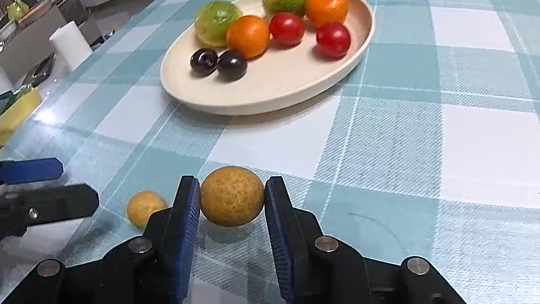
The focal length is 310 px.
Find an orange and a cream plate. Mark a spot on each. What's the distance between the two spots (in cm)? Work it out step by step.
Orange: at (248, 33), depth ≈ 26.0 cm
Cream plate: at (281, 79), depth ≈ 24.5 cm
Gap across the image ≈ 4.9 cm
Depth gap = 26.0 - 24.5 = 1.5 cm
Total distance = sqrt(gap across the image^2 + depth gap^2) = sqrt(4.9^2 + 1.5^2) = 5.1 cm
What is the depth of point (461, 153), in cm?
14.0
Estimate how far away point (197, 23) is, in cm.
30.2
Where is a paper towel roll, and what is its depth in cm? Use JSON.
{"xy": [71, 47], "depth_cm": 62.0}
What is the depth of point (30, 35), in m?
1.031
